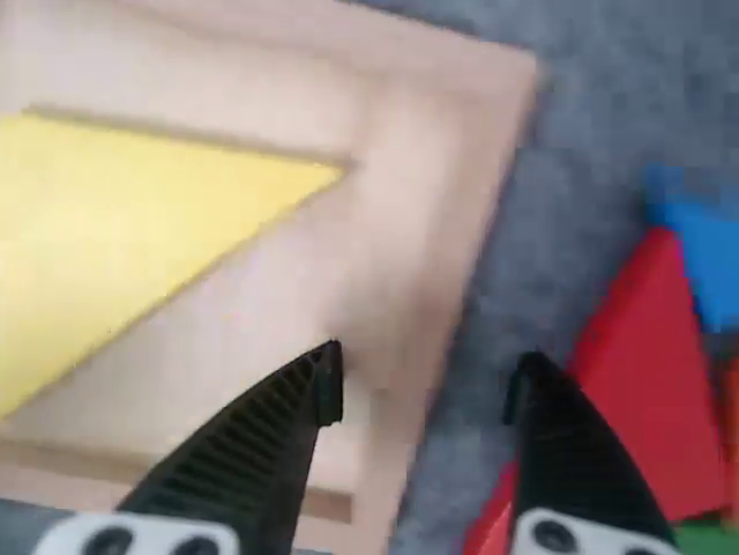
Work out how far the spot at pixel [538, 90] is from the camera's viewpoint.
0.117 m
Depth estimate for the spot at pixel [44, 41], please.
0.121 m
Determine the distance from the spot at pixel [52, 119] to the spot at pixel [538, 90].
0.112 m
